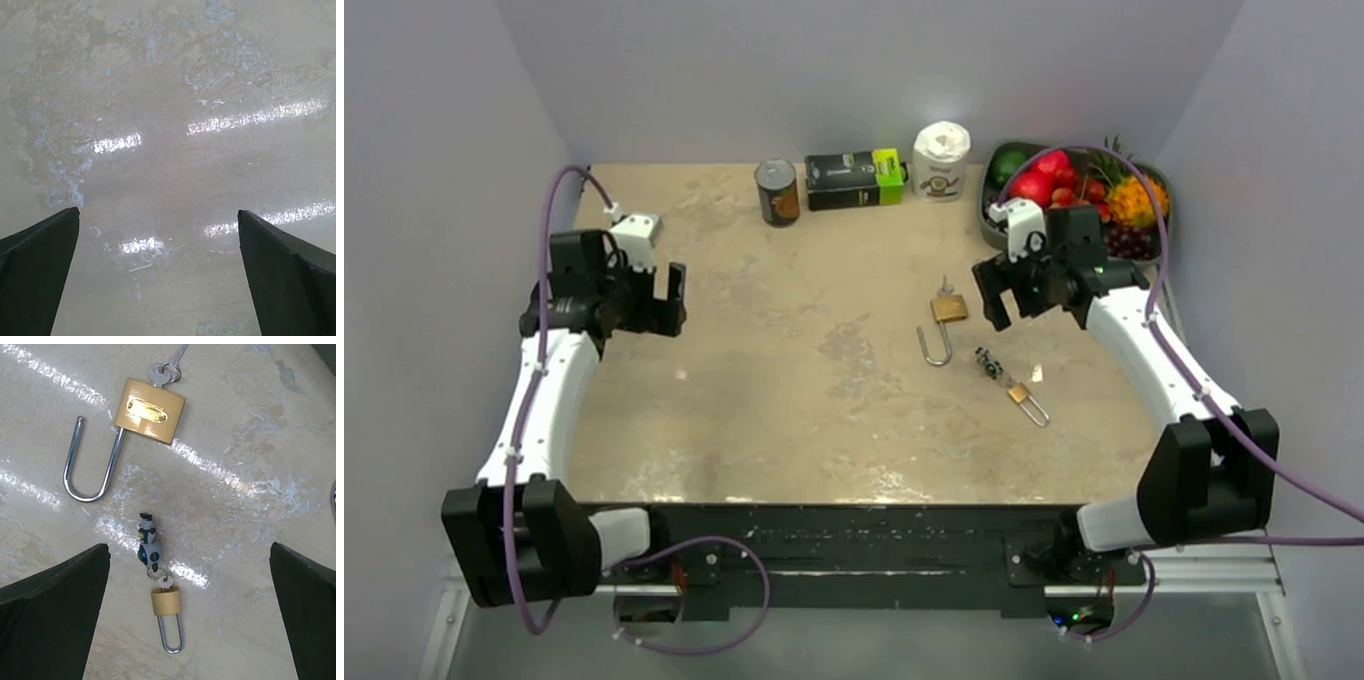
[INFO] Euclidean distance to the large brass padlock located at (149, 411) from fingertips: 6.2 inches
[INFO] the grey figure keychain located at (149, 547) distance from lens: 10.4 inches
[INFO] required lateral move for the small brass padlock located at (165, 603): left
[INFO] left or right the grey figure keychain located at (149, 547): left
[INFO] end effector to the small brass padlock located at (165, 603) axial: 1.3 inches
